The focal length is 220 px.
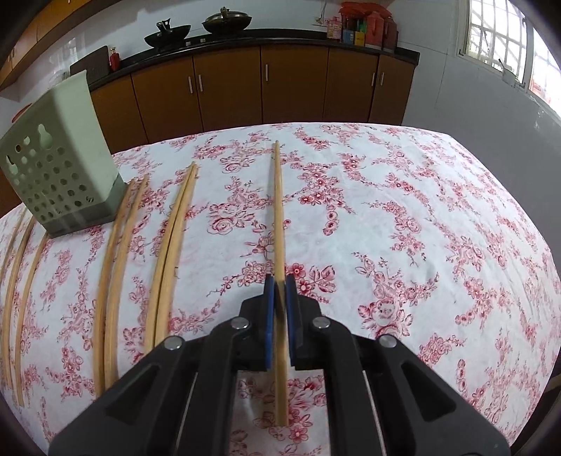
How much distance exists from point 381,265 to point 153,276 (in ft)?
0.542

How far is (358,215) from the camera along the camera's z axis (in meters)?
0.176

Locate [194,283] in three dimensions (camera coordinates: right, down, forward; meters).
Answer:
(-0.057, 0.036, 0.133)

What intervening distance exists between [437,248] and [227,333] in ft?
0.585

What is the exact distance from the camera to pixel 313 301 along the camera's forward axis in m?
0.097

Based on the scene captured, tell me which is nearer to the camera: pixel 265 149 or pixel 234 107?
pixel 265 149

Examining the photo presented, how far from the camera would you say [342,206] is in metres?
0.183

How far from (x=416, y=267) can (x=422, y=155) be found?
0.217 metres

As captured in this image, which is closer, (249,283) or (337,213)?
(249,283)

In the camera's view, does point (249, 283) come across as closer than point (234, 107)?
Yes

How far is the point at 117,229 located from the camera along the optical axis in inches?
6.20

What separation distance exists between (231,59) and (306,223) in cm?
123.7

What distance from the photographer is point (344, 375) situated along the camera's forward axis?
5.2cm

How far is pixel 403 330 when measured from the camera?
0.110m

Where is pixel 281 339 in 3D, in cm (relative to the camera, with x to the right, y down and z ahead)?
(0.1, 6.2, 11.0)

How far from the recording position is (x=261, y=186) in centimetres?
19.9

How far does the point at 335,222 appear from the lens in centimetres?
17.1

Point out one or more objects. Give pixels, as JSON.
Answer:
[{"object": "perforated green holder", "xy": [59, 168]}]
